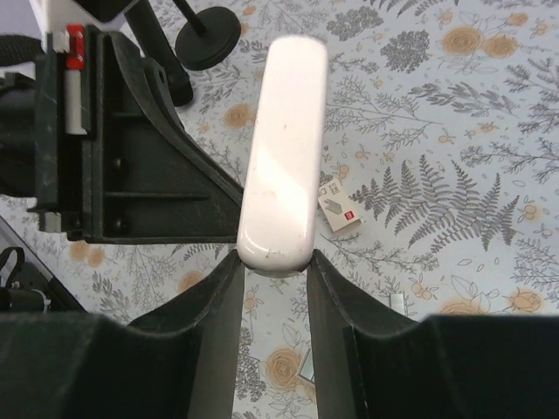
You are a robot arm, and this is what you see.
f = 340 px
Using depth, how far is point (546, 35) from point (520, 32)? [inches] Answer: 1
Which sits in front relative to the camera, point (546, 35) or point (81, 122)? Answer: point (81, 122)
Out of point (520, 32) and point (253, 106), which is closer in? Answer: point (520, 32)
